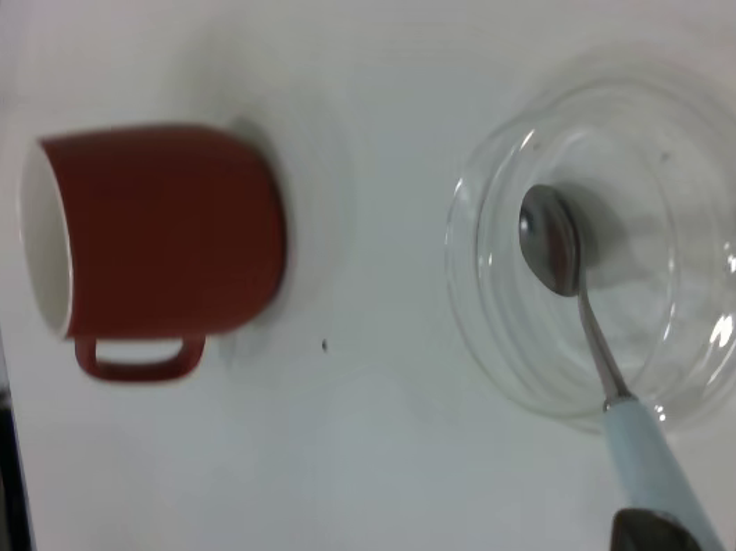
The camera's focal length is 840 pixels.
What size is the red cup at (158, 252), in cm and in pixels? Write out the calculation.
Real span ≈ 11.1 cm
Endpoints: (28, 263), (284, 243)
Span in pixels = √((284 - 28)² + (263 - 243)²) = 257 px
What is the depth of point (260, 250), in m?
0.344
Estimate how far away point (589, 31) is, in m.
0.211
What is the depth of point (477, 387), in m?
0.265
